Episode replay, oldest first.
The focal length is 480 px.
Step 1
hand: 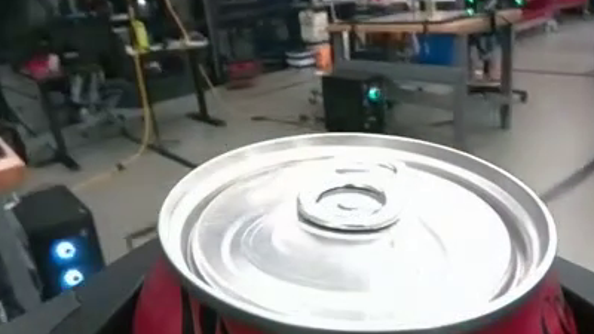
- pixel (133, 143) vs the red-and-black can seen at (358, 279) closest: the red-and-black can seen at (358, 279)
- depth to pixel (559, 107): 3.60 m
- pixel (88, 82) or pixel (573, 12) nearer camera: pixel (88, 82)
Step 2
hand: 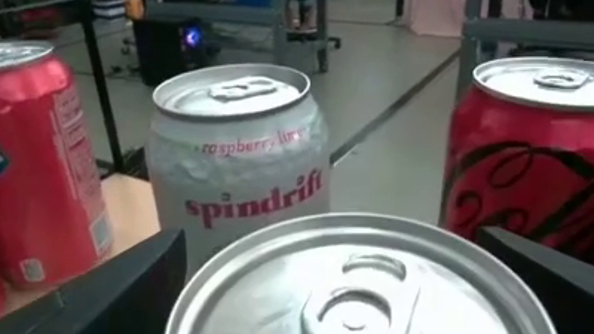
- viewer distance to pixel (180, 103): 0.16 m
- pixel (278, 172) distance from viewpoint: 0.15 m
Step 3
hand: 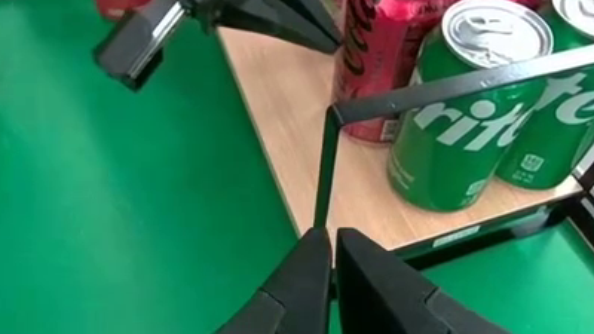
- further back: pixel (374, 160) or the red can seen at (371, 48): pixel (374, 160)
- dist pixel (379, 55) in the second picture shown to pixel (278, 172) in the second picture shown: 3.85 m
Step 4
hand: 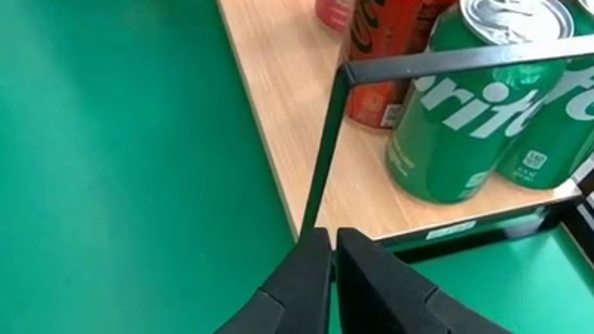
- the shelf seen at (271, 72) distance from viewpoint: 0.36 m
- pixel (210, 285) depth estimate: 0.30 m
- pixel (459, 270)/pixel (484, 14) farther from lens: pixel (459, 270)
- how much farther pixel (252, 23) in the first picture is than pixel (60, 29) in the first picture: 1.50 m
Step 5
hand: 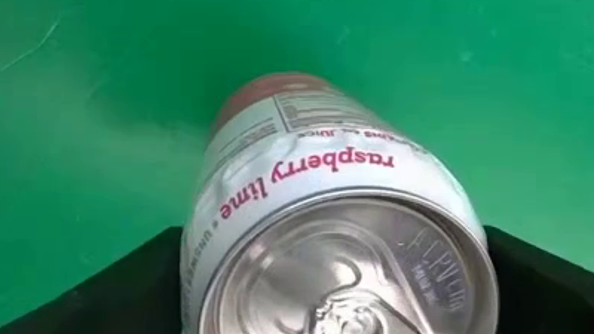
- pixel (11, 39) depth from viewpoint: 0.17 m
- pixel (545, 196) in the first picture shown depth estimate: 2.44 m
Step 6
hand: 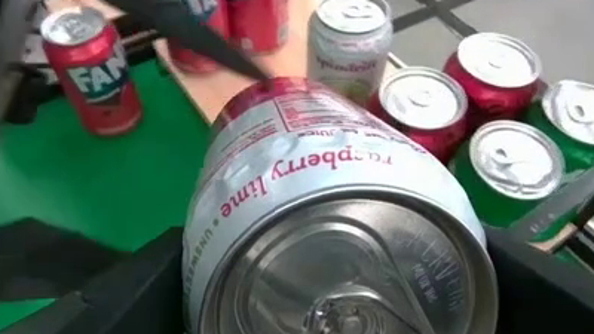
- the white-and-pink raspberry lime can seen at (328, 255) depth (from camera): 0.08 m
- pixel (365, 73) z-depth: 0.37 m
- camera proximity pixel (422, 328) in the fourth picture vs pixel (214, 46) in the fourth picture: pixel (422, 328) in the fourth picture
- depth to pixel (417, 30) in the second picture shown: 4.14 m
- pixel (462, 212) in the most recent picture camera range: 0.08 m
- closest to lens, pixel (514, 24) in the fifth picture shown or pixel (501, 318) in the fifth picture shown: pixel (501, 318) in the fifth picture shown
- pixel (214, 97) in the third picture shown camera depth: 0.43 m
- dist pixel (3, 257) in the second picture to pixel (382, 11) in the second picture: 5.08 m
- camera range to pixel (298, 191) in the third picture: 0.32 m
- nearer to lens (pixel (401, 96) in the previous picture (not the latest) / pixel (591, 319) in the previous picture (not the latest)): pixel (591, 319) in the previous picture (not the latest)
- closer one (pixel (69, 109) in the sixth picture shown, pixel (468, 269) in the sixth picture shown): pixel (468, 269) in the sixth picture shown
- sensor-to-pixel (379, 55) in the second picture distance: 3.84 m
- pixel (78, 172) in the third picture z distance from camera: 0.37 m
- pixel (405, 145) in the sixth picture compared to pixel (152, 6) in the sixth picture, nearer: pixel (405, 145) in the sixth picture
